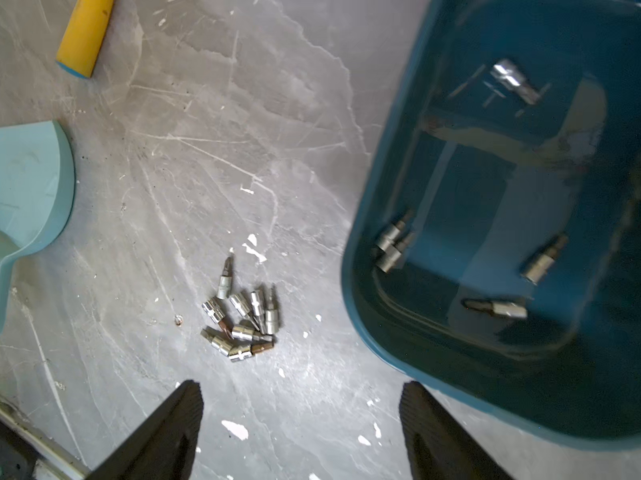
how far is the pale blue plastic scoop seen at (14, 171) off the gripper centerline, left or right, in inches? left by 12.1 inches
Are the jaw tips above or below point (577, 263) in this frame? below
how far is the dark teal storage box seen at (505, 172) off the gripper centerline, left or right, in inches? right by 5.6 inches
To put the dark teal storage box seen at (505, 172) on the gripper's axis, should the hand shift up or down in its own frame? up
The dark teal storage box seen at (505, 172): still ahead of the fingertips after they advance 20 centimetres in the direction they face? no
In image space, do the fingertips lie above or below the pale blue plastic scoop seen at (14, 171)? below
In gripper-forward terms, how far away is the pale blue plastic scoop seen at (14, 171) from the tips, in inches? 9.0 inches
